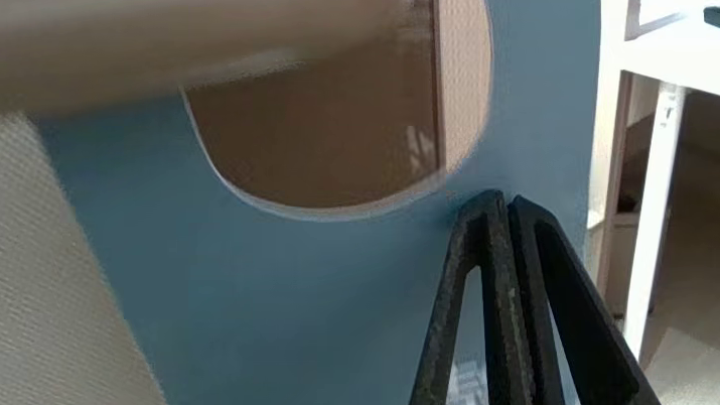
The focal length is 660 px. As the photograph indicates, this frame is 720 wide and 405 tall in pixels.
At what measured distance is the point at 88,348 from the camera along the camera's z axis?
0.18 metres

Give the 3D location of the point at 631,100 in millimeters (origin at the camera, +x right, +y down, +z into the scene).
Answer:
(435, -163, 1010)

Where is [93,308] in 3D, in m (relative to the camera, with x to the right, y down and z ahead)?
(-0.066, 0.027, 0.174)

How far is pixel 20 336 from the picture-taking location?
0.17m

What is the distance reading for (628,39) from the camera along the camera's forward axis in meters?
0.94

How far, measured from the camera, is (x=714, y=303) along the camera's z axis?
146.3 centimetres

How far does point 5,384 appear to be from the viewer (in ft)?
0.57

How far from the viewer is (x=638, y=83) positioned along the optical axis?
993 millimetres

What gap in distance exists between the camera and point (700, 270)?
1.57 metres

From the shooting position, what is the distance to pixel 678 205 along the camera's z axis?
5.985ft

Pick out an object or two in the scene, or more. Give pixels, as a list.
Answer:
- door handle (105, 38)
- dark brown backplate (325, 141)
- sign (285, 322)
